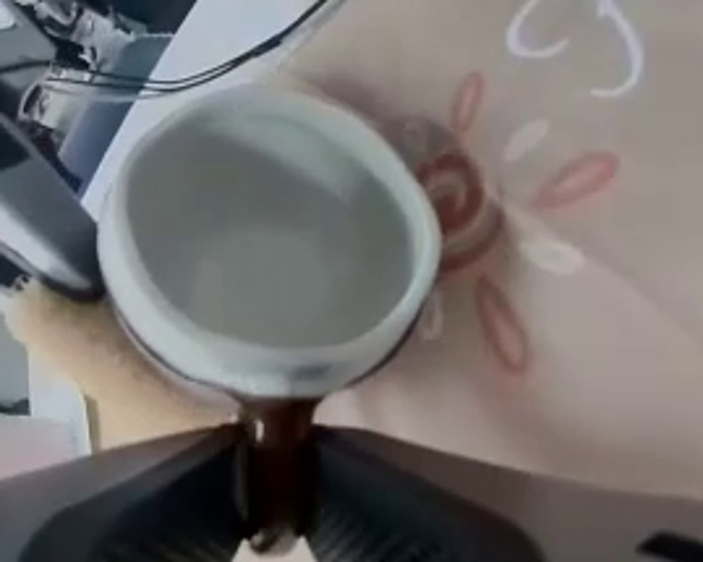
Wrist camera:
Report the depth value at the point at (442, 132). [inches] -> 6.1 in.
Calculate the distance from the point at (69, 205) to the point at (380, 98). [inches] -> About 5.6 in apart.
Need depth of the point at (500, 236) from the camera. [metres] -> 0.135 m from the camera.
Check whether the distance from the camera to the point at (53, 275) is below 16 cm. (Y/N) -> Y.
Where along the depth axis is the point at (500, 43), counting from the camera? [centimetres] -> The point at (500, 43) sits about 14.5 cm away.
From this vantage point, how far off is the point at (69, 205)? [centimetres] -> Estimated at 11.5 cm.
